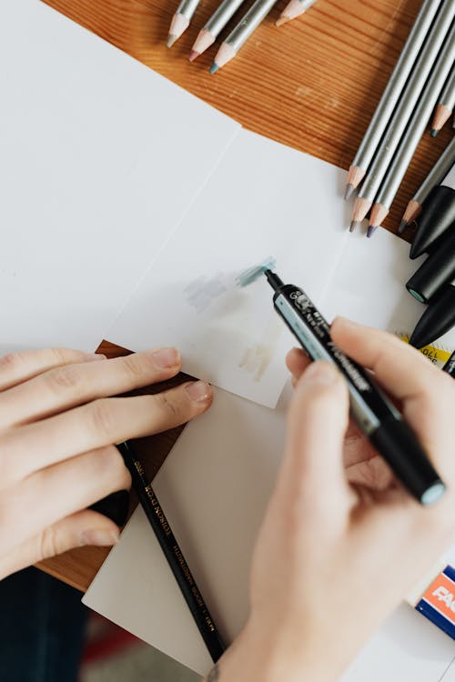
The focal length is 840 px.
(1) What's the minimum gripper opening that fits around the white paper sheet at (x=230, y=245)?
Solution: around 0.088m
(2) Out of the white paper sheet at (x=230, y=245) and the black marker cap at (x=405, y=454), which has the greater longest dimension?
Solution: the white paper sheet
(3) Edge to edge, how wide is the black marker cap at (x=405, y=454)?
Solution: around 0.015m
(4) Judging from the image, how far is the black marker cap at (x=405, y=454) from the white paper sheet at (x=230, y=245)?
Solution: around 0.181m
